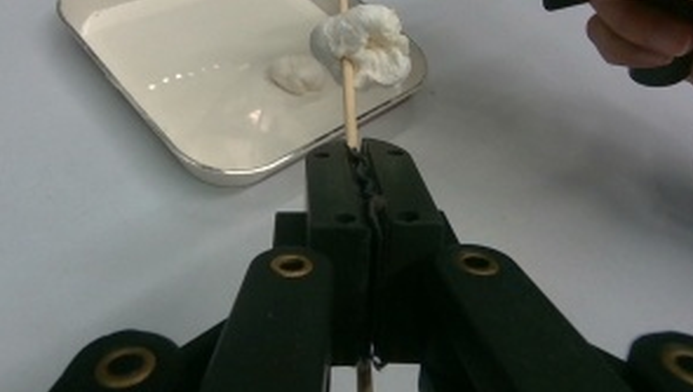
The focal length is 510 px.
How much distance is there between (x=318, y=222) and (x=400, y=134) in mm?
189

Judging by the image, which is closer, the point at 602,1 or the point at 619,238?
the point at 602,1

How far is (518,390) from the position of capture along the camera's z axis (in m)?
0.054

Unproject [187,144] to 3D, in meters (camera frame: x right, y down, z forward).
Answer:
(-0.071, -0.023, 0.222)

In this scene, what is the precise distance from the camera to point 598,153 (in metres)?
0.295

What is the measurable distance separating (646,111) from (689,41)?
137mm

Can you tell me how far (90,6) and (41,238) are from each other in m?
0.136

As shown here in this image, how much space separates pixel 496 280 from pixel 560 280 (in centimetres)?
18.0

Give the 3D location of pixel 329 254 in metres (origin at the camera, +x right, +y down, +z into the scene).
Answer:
(-0.003, 0.009, 0.080)

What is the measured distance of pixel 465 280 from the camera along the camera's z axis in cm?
7.2

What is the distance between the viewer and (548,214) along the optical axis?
0.844 feet

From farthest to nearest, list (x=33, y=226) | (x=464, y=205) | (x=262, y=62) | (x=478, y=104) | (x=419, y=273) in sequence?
(x=478, y=104) → (x=262, y=62) → (x=464, y=205) → (x=33, y=226) → (x=419, y=273)

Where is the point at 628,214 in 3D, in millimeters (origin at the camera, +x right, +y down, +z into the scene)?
(143, 9, 272)

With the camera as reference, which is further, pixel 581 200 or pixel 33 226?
pixel 581 200

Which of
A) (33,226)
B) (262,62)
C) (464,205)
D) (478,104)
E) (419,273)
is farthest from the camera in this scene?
(478,104)

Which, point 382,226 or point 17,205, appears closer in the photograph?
point 382,226

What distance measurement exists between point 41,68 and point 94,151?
0.059 m

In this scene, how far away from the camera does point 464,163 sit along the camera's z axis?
10.37 inches

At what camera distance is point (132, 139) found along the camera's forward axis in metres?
0.218

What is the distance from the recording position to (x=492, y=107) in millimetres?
296

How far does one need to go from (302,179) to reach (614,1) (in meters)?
0.145

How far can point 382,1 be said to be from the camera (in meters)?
0.335

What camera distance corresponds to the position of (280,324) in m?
0.062
